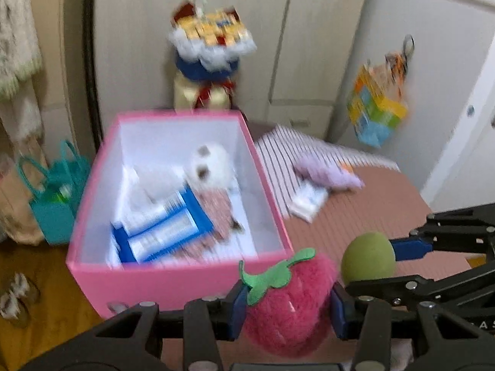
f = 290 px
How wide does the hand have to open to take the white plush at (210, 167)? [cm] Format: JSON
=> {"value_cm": 7.3}
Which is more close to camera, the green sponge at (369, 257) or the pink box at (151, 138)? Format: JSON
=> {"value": "green sponge"}
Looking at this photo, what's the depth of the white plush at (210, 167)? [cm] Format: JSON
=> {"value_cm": 40.4}
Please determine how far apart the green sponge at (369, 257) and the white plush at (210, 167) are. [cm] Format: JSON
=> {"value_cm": 29.0}
